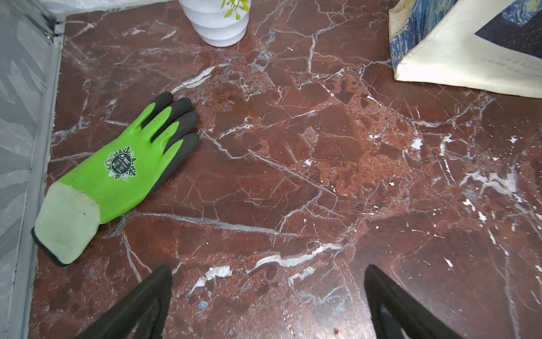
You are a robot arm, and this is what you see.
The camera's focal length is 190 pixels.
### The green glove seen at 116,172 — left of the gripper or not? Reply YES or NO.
YES

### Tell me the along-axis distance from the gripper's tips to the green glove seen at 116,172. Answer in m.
approximately 0.162 meters

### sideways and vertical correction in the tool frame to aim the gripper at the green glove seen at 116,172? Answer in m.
left: 0.205 meters / down: 0.031 meters

